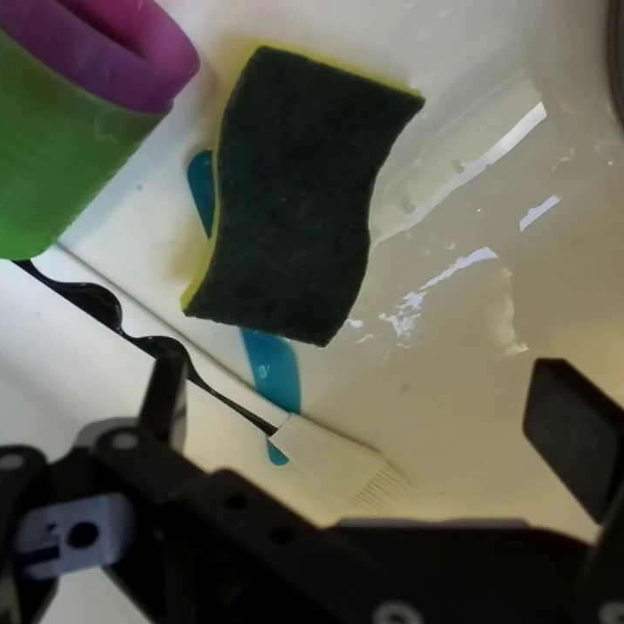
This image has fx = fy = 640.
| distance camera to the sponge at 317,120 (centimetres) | 24.9 |
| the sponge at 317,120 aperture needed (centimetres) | 6.8 |
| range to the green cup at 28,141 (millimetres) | 207 |
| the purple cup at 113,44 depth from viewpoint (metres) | 0.186 |
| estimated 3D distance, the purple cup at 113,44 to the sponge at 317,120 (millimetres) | 92 |
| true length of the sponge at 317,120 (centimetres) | 11.5 |
